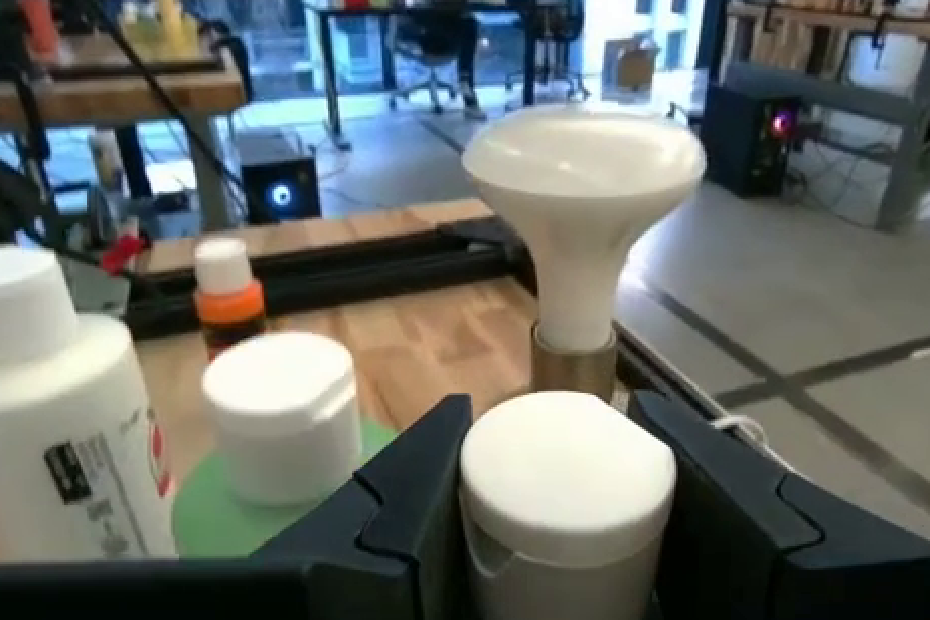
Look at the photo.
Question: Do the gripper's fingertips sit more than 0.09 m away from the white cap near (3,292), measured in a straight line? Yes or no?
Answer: yes

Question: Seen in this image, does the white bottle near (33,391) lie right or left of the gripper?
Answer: left

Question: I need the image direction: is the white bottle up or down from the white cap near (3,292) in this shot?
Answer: down

